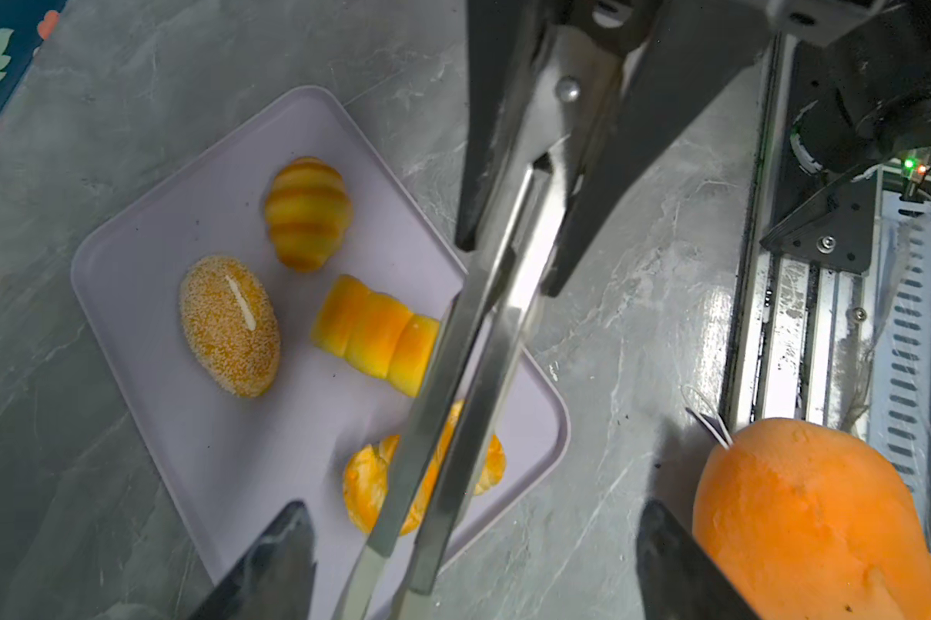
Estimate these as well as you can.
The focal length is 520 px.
Which vertical edge of the frame is the closest one to the speckled bun, left or right? -> Left.
To drop the lilac tray seen at (242, 454) out of the shot soonest, which way should the camera pan, right or left? -> Right.
Moving the speckled bun the greatest distance sideways to touch a side border, which border, left or right, would it touch? -> Right.
